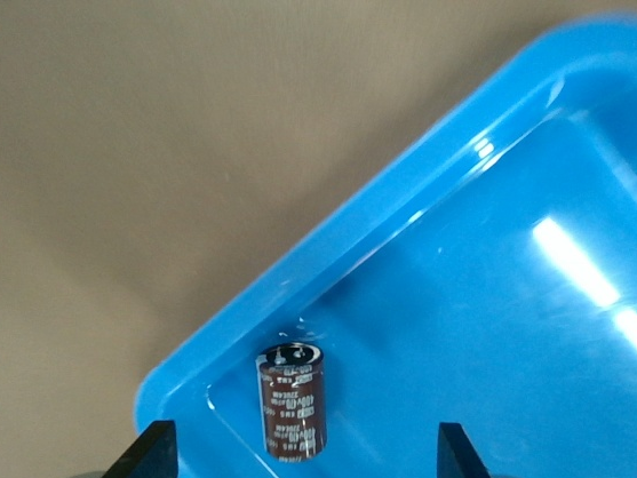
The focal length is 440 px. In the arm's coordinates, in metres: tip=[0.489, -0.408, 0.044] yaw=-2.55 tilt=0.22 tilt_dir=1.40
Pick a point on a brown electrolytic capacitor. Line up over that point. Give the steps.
Brown electrolytic capacitor: at (292, 400)
Spot straight below the gripper: (317, 417)
Offset right in the picture ≈ -0.009 m
Offset up in the picture ≈ 0.010 m
Picture right, in the arm's axes = (cos(yaw), sin(yaw)) = (cos(-2.55), sin(-2.55)) = (-0.830, -0.558)
Picture up, in the arm's axes = (-sin(yaw), cos(yaw)) = (0.558, -0.830)
Move = offset right * picture right + offset up * picture up = -0.009 * (-0.830, -0.558) + 0.010 * (0.558, -0.830) = (0.013, -0.003) m
New position = tip + move = (0.489, -0.408) + (0.013, -0.003) = (0.502, -0.411) m
Distance to move = sqrt(0.013^2 + (-0.003)^2) = 0.013 m
Already lined up (within 0.02 m)? 0.013 < 0.02, so yes
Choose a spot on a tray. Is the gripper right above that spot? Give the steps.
Tray: at (515, 343)
Spot straight below the gripper: (317, 417)
Offset right in the picture ≈ 0.083 m
Offset up in the picture ≈ 0.026 m
Picture right, in the arm's axes = (cos(yaw), sin(yaw)) = (cos(-2.55), sin(-2.55)) = (-0.830, -0.558)
Picture up, in the arm's axes = (-sin(yaw), cos(yaw)) = (0.558, -0.830)
Move = offset right * picture right + offset up * picture up = 0.083 * (-0.830, -0.558) + 0.026 * (0.558, -0.830) = (-0.054, -0.068) m
New position = tip + move = (0.489, -0.408) + (-0.054, -0.068) = (0.435, -0.476) m
Distance to move = sqrt((-0.054)^2 + (-0.068)^2) = 0.087 m
Lined up (within 0.02 m)? 0.087 >= 0.02, so no
